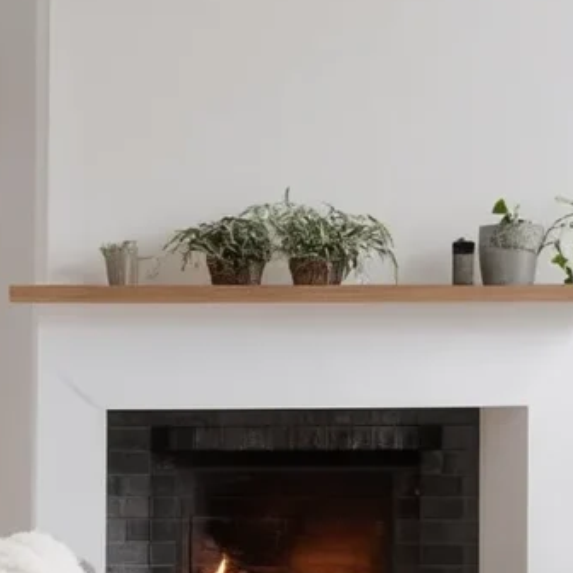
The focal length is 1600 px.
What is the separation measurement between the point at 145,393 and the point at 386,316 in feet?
2.03

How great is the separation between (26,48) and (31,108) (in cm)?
15

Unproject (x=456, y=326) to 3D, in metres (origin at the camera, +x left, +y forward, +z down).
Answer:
(-0.42, 3.99, 0.10)

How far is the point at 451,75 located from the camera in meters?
4.04

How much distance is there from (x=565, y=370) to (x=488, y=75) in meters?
0.77

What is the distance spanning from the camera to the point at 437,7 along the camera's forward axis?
404 centimetres

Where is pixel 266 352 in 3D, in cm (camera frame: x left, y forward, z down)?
(5, 391, 16)

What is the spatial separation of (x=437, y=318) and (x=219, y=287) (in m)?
0.57

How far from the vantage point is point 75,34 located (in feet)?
12.7

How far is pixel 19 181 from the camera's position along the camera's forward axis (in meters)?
4.00

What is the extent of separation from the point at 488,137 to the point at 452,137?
0.09m

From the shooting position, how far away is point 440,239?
4.03 m

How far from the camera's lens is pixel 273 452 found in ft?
13.4

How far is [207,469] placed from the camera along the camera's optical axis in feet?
13.4

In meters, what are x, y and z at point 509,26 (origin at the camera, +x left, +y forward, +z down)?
(-0.56, 4.08, -0.66)

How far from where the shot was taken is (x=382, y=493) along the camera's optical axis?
13.7 ft

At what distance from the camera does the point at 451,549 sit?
415cm

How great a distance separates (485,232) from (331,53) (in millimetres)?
584
